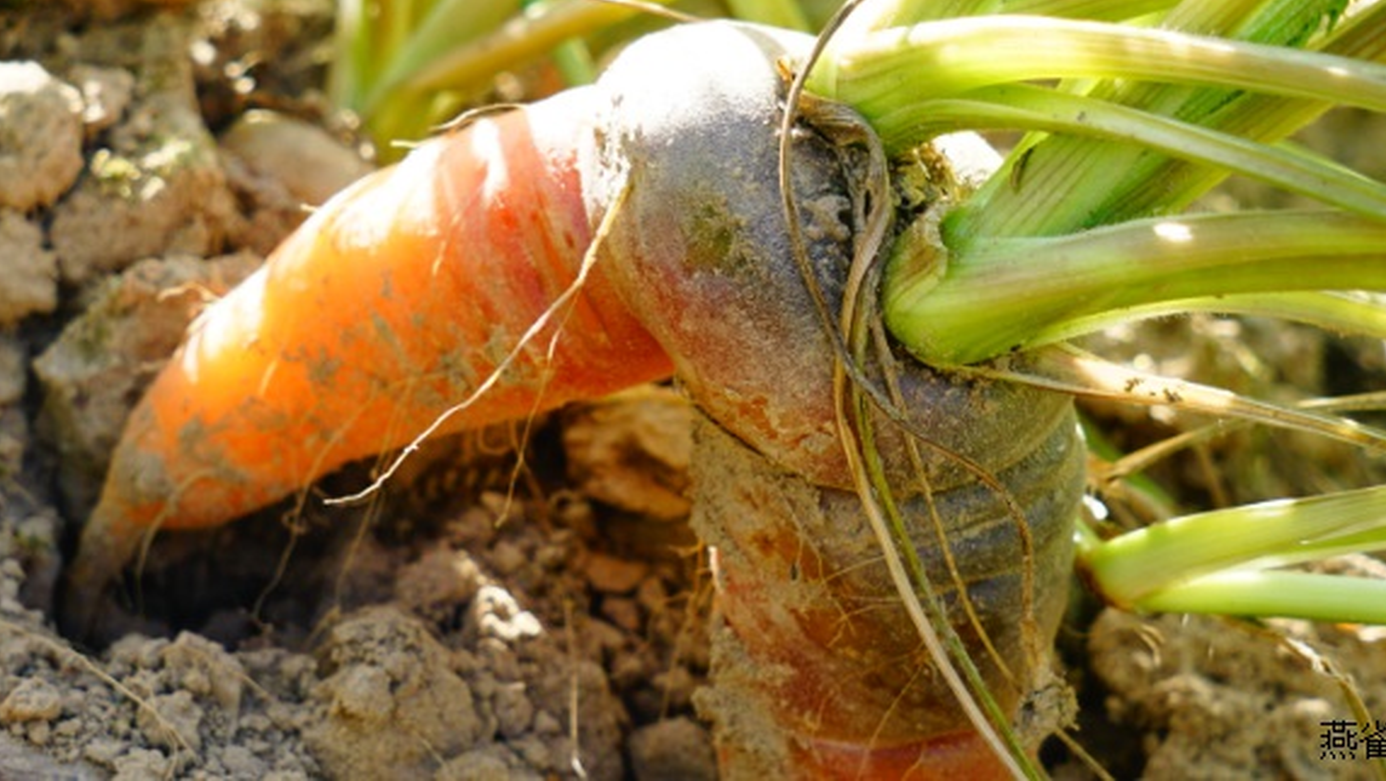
1. Say which is more distant from the camera: the orange carrot seen at [376, 333] or the spot at pixel [730, 377]. Reply in plain English.
Of the orange carrot seen at [376, 333] and the spot at pixel [730, 377], the one sitting further away is the orange carrot seen at [376, 333].
2. Say which is more distant from the camera: the spot at pixel [524, 626] or the carrot seen at [786, 435]. Reply in plain English.
Of the spot at pixel [524, 626] and the carrot seen at [786, 435], the one sitting further away is the spot at pixel [524, 626].
3. Say which is more distant from the camera: the spot at pixel [507, 255] or the green stalk seen at [1137, 275]. Reply in plain English.
Of the spot at pixel [507, 255] and the green stalk seen at [1137, 275], the one sitting further away is the spot at pixel [507, 255].
